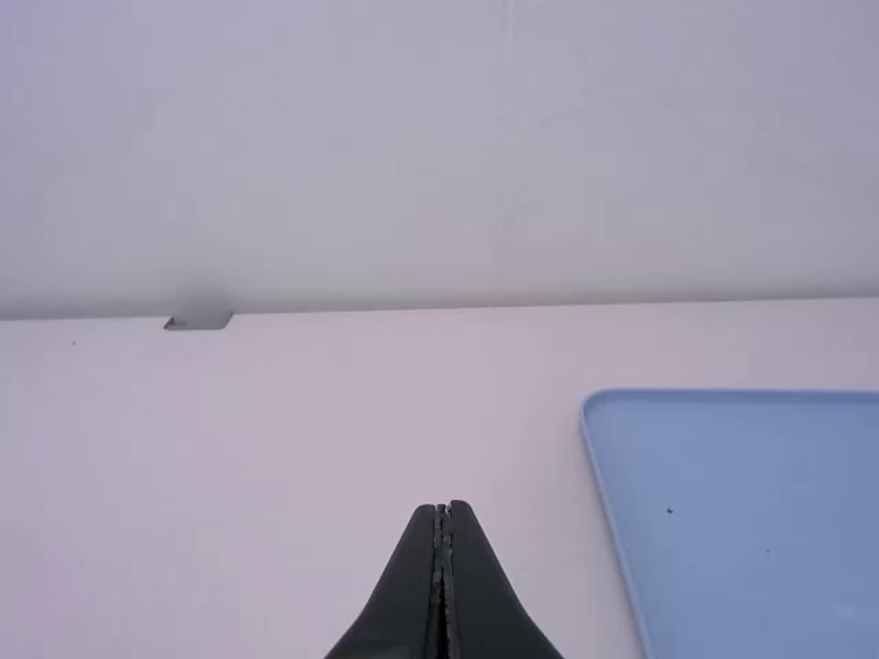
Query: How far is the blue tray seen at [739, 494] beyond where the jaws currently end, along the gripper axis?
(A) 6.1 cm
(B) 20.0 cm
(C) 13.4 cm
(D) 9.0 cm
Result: (B) 20.0 cm
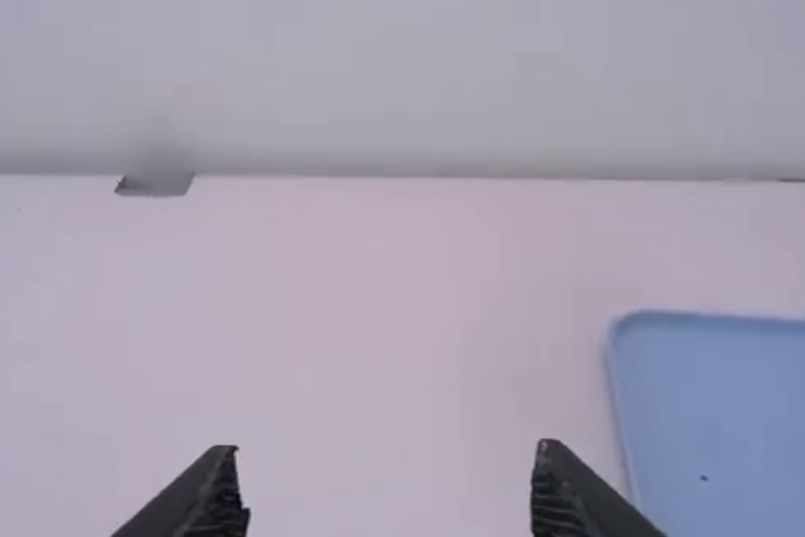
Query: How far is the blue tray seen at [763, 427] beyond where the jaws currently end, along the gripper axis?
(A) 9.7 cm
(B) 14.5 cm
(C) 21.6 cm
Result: (C) 21.6 cm
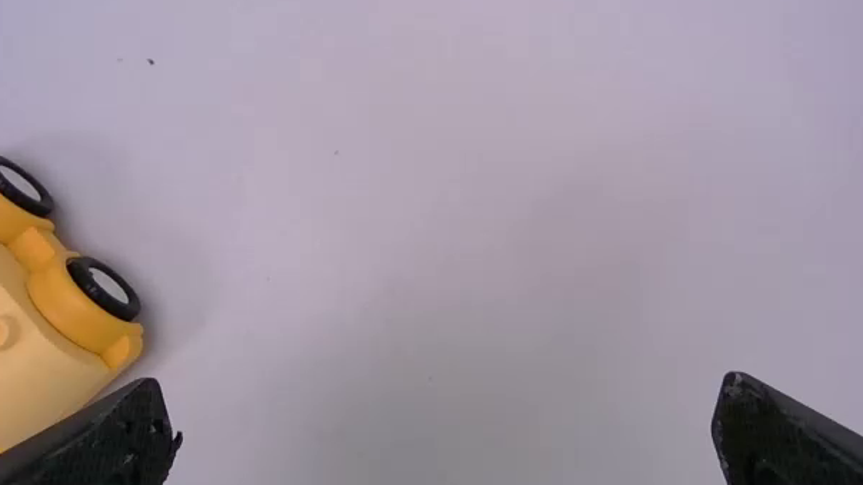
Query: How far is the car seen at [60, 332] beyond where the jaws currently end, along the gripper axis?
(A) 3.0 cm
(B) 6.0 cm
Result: (B) 6.0 cm
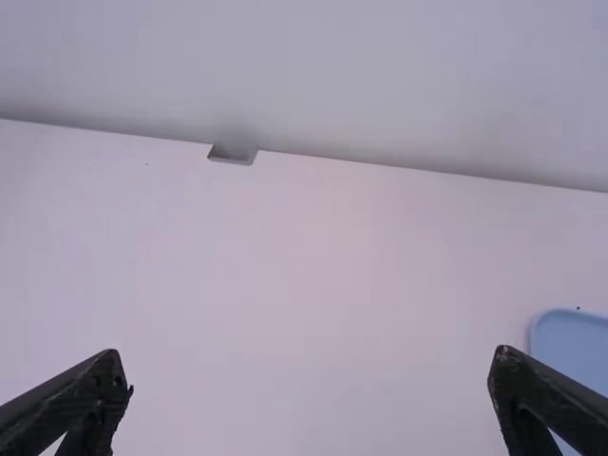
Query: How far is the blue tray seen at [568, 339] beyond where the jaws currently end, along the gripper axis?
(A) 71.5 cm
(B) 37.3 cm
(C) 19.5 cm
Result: (C) 19.5 cm
